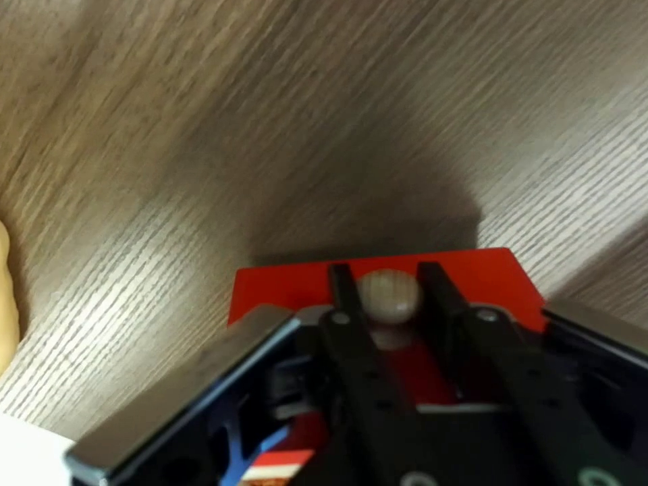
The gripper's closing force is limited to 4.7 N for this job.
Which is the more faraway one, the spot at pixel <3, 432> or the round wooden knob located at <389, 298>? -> the spot at pixel <3, 432>
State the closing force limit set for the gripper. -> The gripper's closing force limit is 4.7 N.
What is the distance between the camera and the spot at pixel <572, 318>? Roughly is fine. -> ~125 mm
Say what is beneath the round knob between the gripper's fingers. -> A red, box-like object.
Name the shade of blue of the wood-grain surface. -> It's brown, not blue.
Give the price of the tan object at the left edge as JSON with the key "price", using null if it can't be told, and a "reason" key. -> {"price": null, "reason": "The price can't be told from the photo."}
